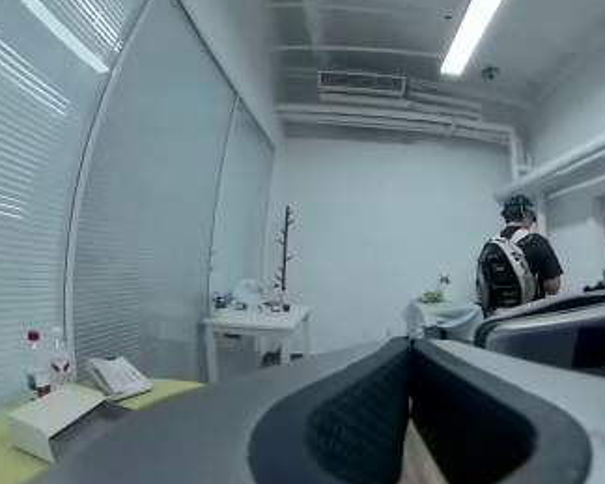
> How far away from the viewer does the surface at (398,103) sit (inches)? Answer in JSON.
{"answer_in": 102.5}
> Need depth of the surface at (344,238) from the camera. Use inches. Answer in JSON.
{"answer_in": 122.0}
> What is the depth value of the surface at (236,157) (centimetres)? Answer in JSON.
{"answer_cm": 224.1}
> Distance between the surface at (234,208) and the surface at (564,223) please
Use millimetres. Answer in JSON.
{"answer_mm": 3217}
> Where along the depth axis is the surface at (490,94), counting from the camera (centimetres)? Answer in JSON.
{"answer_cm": 242.9}
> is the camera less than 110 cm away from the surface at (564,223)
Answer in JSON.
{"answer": false}
